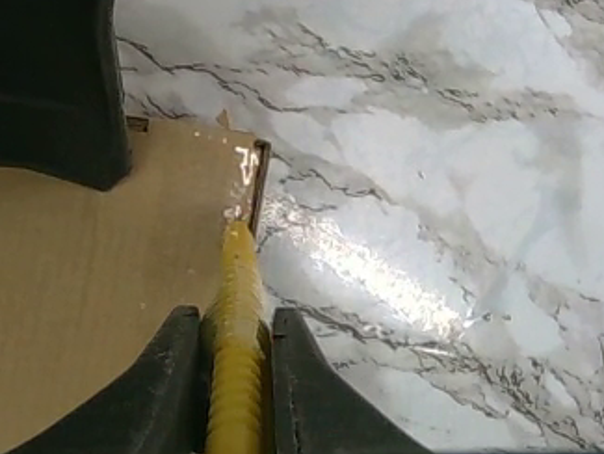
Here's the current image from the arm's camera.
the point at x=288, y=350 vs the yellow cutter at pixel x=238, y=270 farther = the yellow cutter at pixel x=238, y=270
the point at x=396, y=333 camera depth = 27.4 centimetres
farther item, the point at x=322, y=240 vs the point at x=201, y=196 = the point at x=322, y=240
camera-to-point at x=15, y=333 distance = 20.4 centimetres
